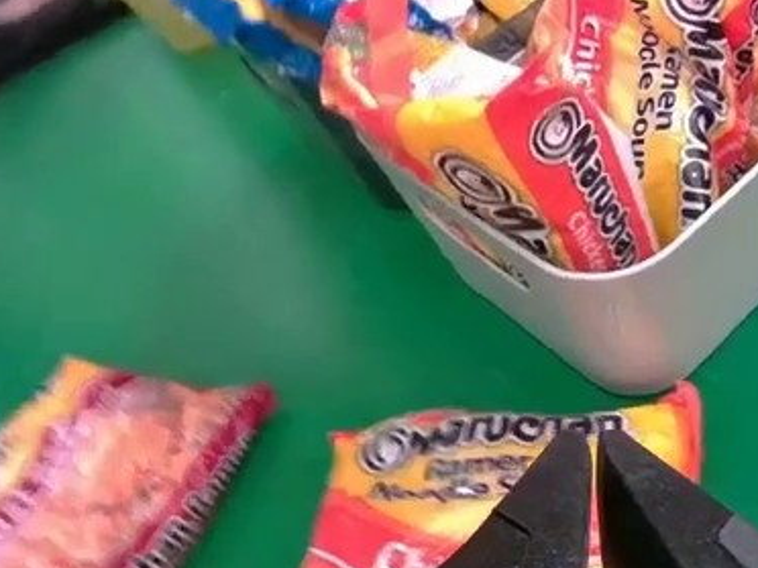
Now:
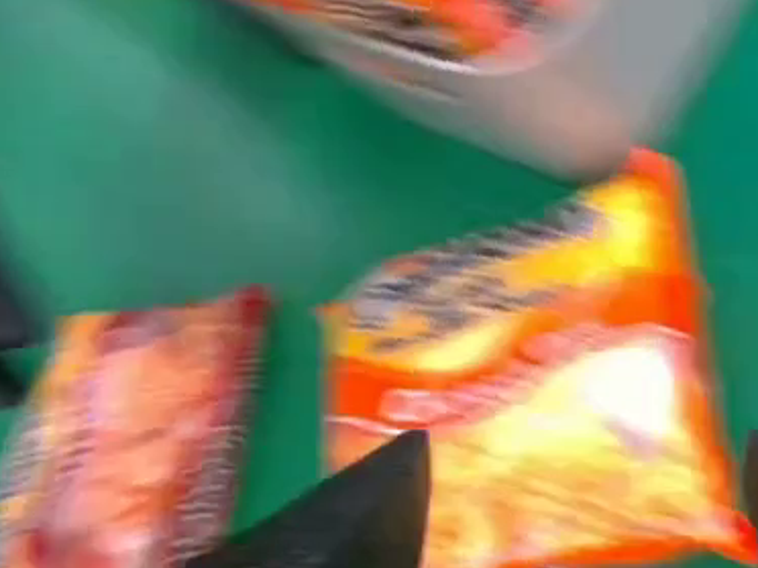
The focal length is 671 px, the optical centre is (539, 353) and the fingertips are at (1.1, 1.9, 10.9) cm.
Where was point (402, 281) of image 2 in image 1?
[422, 434]
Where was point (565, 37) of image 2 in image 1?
[644, 265]
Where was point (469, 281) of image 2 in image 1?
[489, 454]
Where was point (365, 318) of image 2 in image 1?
[376, 459]
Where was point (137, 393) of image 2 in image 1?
[110, 460]
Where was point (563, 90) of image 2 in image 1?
[629, 311]
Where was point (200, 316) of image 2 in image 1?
[202, 402]
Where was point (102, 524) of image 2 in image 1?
out of view
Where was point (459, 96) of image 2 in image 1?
[531, 286]
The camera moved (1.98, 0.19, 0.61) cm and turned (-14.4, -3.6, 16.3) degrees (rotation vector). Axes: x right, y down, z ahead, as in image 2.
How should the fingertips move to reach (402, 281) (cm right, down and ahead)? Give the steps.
In image 1: (422, 434)
Lens distortion: small
Corrected for the turn = (422, 434) rotated by (14.4, 3.6, -16.3) degrees = (468, 290)
Shift in x = 468 - 402 = 66 px
Pixels from centre = 468 - 539 = -71 px
Depth = (focal length * move right - pixels from centre * move ahead) / shift = (671 * 1.98 - (-71) * 0.61) / 66 = (1328.58 - (-43.31)) / 66 = 1371.89 / 66 = 20.8 cm
Right of the camera = (x - centre x) * depth / focal length = (402 - 539) * 20.8 / 671 = -4.2 cm
Down from the camera = (y - centre y) * depth / focal length = (281 - 353) * 20.8 / 671 = -2.2 cm
From the fingertips = (right, down, depth) - fingertips = (-4.2, -2.2, 20.8) - (1.1, 1.9, 10.9) = (-5.3, -4.1, 9.9) cm
Between the fingers? no
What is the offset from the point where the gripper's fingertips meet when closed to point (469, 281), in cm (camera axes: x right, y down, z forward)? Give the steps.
In image 1: (489, 454)
Lens distortion: small
Corrected for the turn = (489, 454) rotated by (14.4, 3.6, -16.3) degrees = (537, 290)
Shift in x = 537 - 469 = 68 px
Pixels from centre = 537 - 539 = -2 px
Depth = (focal length * move right - pixels from centre * move ahead) / shift = (671 * 1.98 - (-2) * 0.61) / 68 = (1328.58 - (-1.22)) / 68 = 1329.8 / 68 = 19.6 cm
Right of the camera = (x - centre x) * depth / focal length = (469 - 539) * 19.6 / 671 = -2.0 cm
Down from the camera = (y - centre y) * depth / focal length = (281 - 353) * 19.6 / 671 = -2.1 cm
From the fingertips = (right, down, depth) - fingertips = (-2.0, -2.1, 19.6) - (1.1, 1.9, 10.9) = (-3.1, -4.0, 8.7) cm
Between the fingers? no
